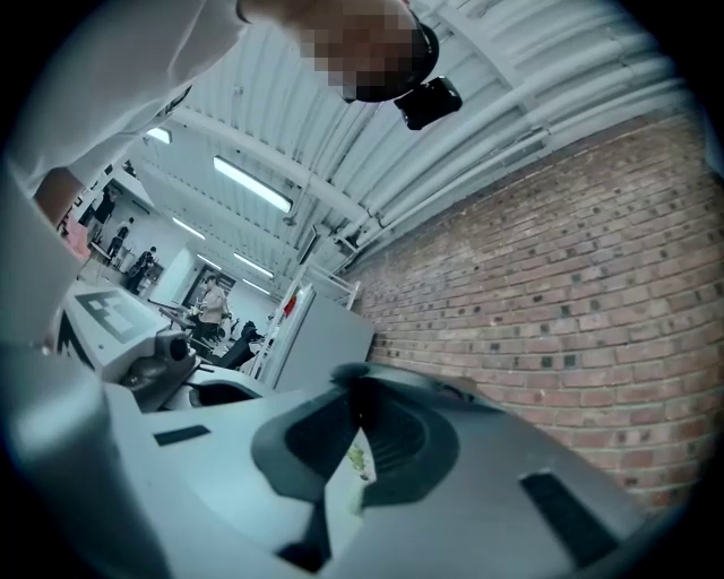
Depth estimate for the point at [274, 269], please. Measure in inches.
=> 172.9in
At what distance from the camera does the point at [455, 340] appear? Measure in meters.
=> 0.730m
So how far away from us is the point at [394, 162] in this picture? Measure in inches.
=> 57.8in
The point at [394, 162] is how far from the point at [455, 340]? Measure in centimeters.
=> 168.3cm
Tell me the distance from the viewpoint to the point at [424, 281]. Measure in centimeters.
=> 113.5cm
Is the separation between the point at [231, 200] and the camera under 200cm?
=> nope
